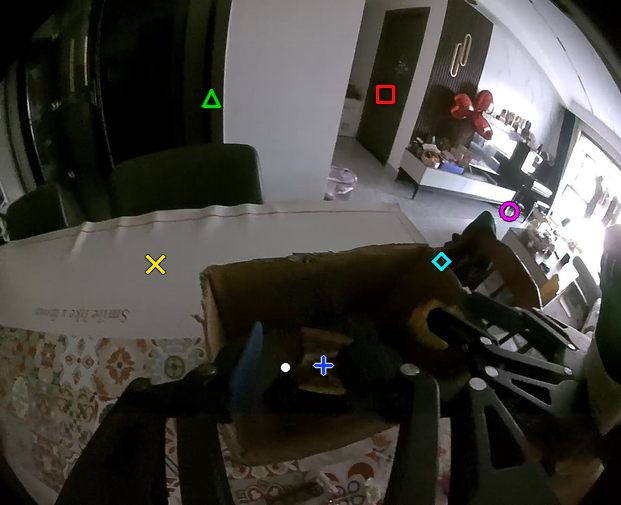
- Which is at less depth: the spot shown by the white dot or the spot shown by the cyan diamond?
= spot shown by the cyan diamond
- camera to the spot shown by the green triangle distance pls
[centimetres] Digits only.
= 84.3
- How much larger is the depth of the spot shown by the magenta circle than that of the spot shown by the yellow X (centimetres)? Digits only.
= 222.7
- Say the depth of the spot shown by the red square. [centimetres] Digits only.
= 224.7
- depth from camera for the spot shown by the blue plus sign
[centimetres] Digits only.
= 25.6
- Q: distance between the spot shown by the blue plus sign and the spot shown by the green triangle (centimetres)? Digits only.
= 115.7
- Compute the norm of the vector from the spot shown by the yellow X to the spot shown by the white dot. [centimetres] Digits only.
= 28.1
